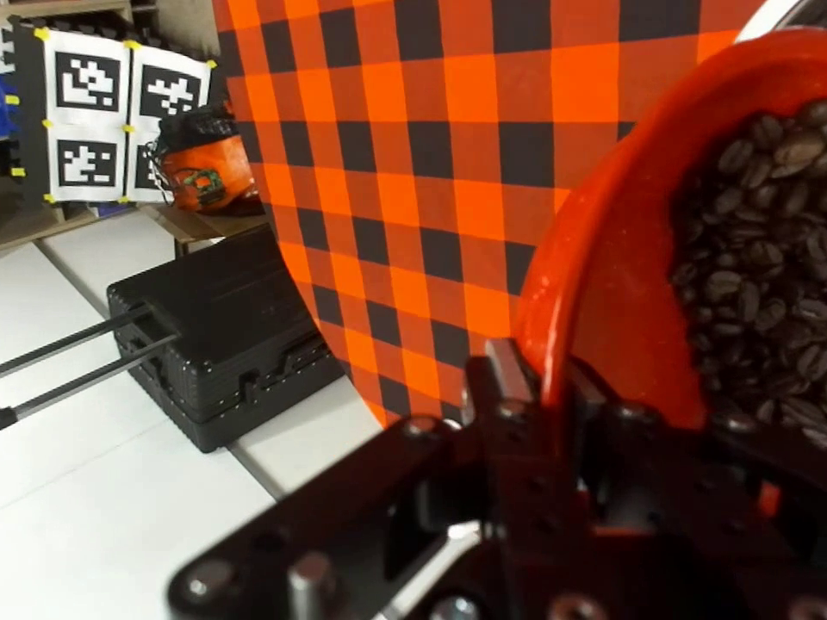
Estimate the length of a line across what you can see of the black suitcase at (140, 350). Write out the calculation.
Real size ≈ 38.8 cm
Opposite edges: (108, 288), (179, 427)
Apparent size = sqrt((179 - 108)^2 + (427 - 288)^2) = 156 px
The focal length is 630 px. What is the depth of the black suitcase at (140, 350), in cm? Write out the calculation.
Distance = focal length * real size / apparent size = 630 * 38.8 / 156 = 156.7 cm
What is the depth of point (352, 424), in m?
1.749
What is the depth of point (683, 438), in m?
0.124
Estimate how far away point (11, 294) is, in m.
2.010
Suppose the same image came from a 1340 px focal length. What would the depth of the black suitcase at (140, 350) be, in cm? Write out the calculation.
Distance = focal length * real size / apparent size = 1340 * 38.8 / 156 = 333.3 cm
